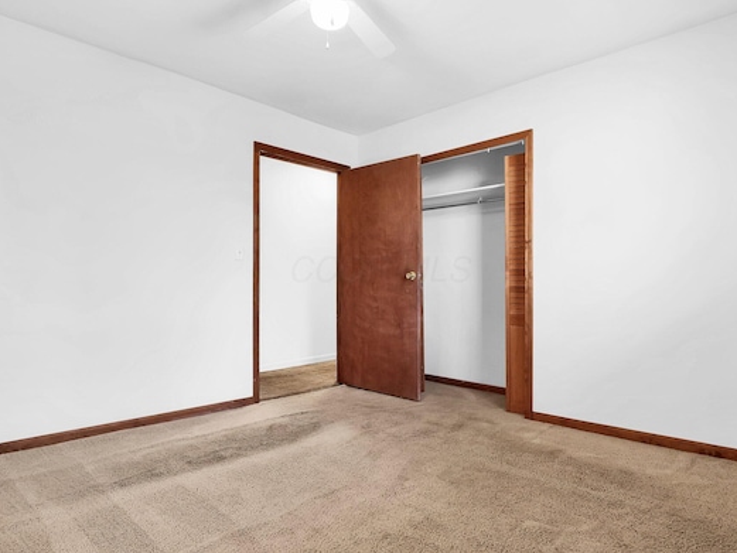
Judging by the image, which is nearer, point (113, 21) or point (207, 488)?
point (207, 488)

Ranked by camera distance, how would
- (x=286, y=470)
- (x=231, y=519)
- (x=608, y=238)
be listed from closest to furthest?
(x=231, y=519) → (x=286, y=470) → (x=608, y=238)

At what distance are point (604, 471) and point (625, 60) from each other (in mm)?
2555

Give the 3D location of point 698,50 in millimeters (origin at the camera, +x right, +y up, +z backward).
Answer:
(1986, 1363, -2537)

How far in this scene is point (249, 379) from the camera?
367 centimetres

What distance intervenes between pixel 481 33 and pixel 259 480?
9.28ft

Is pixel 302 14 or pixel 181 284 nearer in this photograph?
pixel 302 14

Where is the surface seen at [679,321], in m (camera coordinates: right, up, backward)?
(1.89, -0.27, -2.59)

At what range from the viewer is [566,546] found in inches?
63.2

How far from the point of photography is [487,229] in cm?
424

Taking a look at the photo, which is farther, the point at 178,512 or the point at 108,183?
the point at 108,183

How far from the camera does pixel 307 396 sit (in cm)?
392

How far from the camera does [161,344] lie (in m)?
3.19

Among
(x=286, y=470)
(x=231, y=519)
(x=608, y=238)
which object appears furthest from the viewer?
(x=608, y=238)

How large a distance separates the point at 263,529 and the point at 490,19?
9.29ft

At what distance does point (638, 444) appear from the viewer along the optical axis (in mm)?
2671

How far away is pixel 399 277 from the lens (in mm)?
3887

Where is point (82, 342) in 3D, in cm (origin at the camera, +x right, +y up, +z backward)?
(-182, -42, -284)

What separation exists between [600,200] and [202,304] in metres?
2.99

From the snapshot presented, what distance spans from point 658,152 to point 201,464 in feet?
10.8

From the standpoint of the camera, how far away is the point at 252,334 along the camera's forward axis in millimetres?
3696

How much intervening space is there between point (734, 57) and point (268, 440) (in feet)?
11.8

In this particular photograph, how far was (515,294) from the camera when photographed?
338cm
